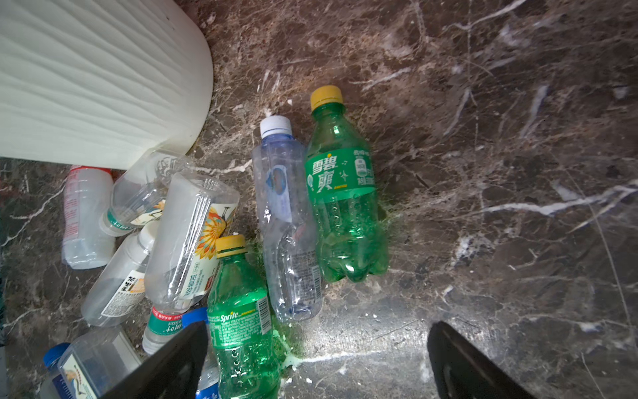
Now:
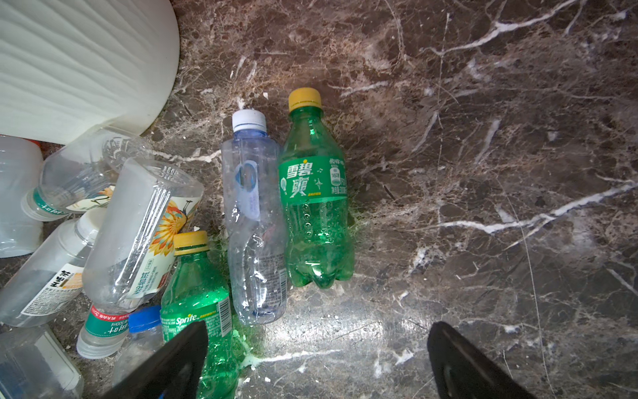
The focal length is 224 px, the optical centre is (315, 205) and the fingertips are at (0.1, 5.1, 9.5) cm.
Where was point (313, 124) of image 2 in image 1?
[336, 121]
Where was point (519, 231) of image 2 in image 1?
[587, 209]
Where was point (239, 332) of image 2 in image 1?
[279, 332]
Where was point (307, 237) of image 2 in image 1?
[336, 230]
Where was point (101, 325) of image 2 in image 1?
[160, 324]
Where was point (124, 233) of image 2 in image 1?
[174, 241]
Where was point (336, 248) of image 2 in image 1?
[369, 243]
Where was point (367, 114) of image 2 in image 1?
[391, 104]
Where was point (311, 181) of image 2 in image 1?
[337, 174]
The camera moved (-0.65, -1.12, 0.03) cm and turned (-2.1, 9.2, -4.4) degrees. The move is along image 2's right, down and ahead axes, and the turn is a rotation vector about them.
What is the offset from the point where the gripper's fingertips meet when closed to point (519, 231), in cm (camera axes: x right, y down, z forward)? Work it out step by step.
Same point in image 1: (587, 209)
Lens distortion: small, but non-square pixels can throw off triangulation
Depth ≈ 20.3 cm
Right of the camera ≈ 18.5 cm
Down from the camera ≈ 2.2 cm
From the fingertips = (right, down, depth) - fingertips = (18.5, 2.2, 20.3) - (0.1, 5.1, 9.5) = (18.4, -2.9, 10.8) cm
Is that point where the fingertips would close? no
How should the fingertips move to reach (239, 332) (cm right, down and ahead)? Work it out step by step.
Same point in image 1: (279, 332)
Lens distortion: small
Without the rotation = (279, 332) rotated by (2.1, -9.2, 4.4) degrees = (232, 322)
Parallax in y = 322 - 332 = -10 px
Pixels from centre = 322 - 205 = 117 px
Depth = (focal length × move down - pixels from centre × move ahead) / parallax = (224 × (-1.12) - 117 × 0.03) / (-10) = (-250.88 - 3.51) / (-10) = -254.39 / (-10) = 25.4 cm
Right of the camera ≈ -8.7 cm
Down from the camera ≈ 13.4 cm
From the fingertips = (right, down, depth) - fingertips = (-8.7, 13.4, 25.4) - (0.1, 5.1, 9.5) = (-8.8, 8.3, 15.9) cm
Is that point where the fingertips would close? no
